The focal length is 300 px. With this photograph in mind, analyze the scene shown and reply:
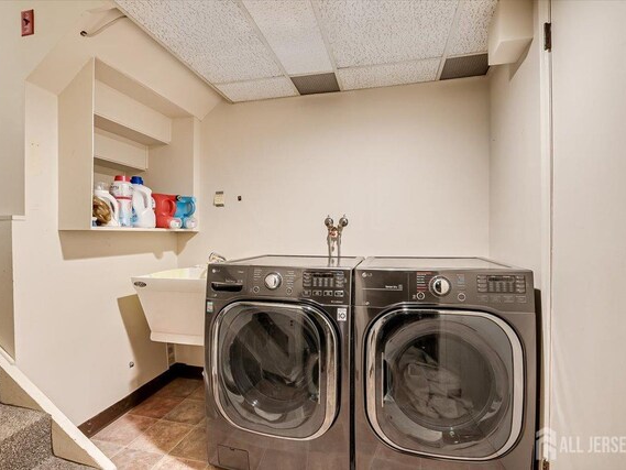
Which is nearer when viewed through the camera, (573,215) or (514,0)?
(573,215)

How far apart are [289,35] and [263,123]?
0.83 meters

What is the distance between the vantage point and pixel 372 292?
4.39ft

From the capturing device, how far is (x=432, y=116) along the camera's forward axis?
6.72 ft

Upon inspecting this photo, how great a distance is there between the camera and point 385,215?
2.13m

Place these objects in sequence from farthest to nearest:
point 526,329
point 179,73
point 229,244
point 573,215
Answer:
point 229,244
point 179,73
point 526,329
point 573,215

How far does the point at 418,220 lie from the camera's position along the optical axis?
2.07 meters

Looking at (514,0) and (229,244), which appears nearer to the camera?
(514,0)

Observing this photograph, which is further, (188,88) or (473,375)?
(188,88)

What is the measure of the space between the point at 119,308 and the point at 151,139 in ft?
4.09

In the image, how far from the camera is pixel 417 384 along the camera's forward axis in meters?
1.30

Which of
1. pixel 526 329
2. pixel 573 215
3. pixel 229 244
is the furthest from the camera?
pixel 229 244

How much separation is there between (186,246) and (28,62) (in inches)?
55.5

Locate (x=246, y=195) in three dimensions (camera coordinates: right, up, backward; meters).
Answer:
(-0.52, 0.32, -2.42)

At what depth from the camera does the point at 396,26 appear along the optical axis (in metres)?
1.52

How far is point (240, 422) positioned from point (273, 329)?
479 mm

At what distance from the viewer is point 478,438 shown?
121 cm

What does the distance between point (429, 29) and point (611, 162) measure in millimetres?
1155

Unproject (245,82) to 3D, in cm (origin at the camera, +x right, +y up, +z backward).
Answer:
(-46, 107, -212)

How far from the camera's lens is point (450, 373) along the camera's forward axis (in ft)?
4.13

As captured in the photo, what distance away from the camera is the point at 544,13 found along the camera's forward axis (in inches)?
46.0

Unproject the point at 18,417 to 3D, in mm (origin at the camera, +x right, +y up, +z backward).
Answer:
(-1354, -842, -1459)

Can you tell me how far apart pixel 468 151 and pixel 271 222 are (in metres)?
1.51
